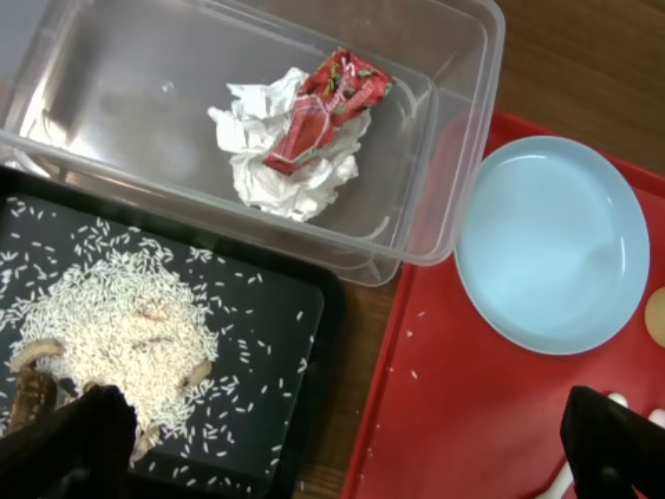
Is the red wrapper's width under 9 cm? Yes
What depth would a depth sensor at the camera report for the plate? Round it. Around 39 cm
